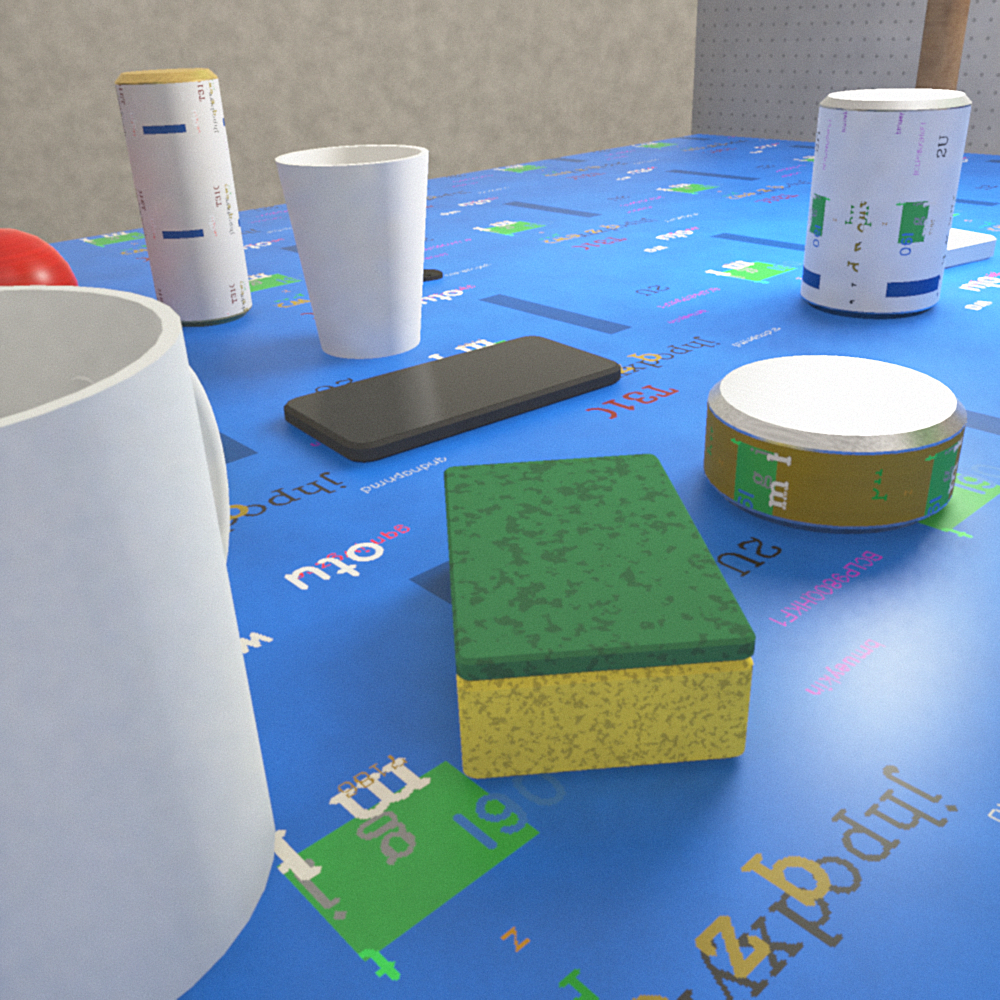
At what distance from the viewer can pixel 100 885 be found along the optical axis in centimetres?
15.6

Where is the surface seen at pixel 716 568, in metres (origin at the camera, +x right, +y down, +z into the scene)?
(0.052, 0.017, 0.236)

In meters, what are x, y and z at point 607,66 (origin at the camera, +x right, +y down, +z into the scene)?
(0.420, -1.693, 3.824)

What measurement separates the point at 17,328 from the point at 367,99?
366.3 centimetres

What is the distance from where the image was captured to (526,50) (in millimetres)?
3686

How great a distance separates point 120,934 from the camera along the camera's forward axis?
16.2 cm

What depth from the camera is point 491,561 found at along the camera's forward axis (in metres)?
0.24

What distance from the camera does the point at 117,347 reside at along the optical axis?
0.19 m

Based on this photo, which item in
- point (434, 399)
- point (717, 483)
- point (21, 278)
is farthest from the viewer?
point (21, 278)

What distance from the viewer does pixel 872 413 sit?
1.043 feet

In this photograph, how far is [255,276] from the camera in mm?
669

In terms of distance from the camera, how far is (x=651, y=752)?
0.22 metres

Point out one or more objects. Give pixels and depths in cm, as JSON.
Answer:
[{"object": "can", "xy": [883, 200], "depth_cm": 49.8}, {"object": "mug", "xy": [117, 660], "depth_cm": 14.7}]

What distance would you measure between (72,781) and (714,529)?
0.740 ft

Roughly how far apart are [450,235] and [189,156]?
28.0 centimetres

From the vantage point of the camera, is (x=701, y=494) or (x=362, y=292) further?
(x=362, y=292)

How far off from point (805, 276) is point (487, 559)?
0.38 metres

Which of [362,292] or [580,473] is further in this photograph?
[362,292]
